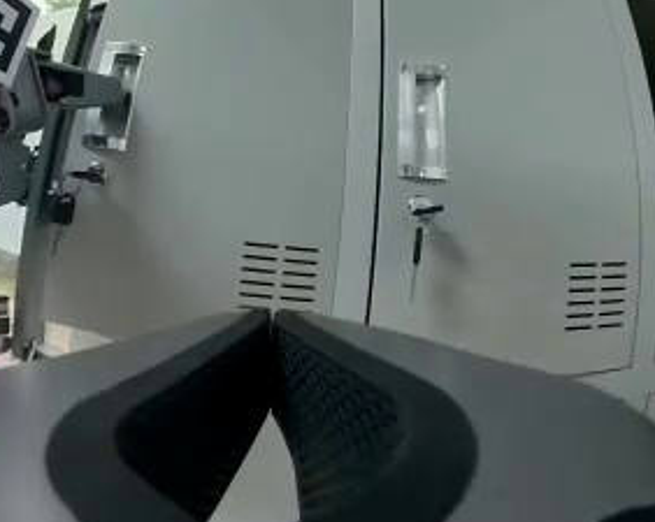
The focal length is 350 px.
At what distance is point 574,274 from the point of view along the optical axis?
290mm

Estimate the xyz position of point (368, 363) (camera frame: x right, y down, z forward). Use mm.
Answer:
(10, 25, 89)

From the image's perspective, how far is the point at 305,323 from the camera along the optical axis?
0.110m

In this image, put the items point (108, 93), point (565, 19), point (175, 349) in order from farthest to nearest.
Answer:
1. point (565, 19)
2. point (108, 93)
3. point (175, 349)

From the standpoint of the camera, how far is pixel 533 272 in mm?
292

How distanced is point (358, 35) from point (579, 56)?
22.5 cm

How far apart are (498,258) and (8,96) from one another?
0.381 meters

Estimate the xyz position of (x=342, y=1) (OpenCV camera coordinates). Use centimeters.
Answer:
(2.3, -26.1, 29.2)

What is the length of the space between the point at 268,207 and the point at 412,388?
0.850ft

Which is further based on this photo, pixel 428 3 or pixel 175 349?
pixel 428 3

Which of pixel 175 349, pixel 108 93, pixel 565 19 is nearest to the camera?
pixel 175 349

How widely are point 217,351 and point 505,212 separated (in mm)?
273

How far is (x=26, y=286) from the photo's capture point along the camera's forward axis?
1.107m

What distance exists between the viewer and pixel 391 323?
1.009 ft

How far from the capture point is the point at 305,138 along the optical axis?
30.9cm

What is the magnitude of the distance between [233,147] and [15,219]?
1.638 m

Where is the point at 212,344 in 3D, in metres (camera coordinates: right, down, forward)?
(-0.030, 0.024, 0.095)

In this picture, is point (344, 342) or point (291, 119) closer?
point (344, 342)

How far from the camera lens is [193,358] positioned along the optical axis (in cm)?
8.6

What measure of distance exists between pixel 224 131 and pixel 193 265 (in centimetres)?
12.9

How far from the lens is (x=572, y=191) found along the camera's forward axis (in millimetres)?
284

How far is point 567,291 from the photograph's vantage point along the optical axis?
292mm

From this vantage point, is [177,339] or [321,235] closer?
[177,339]
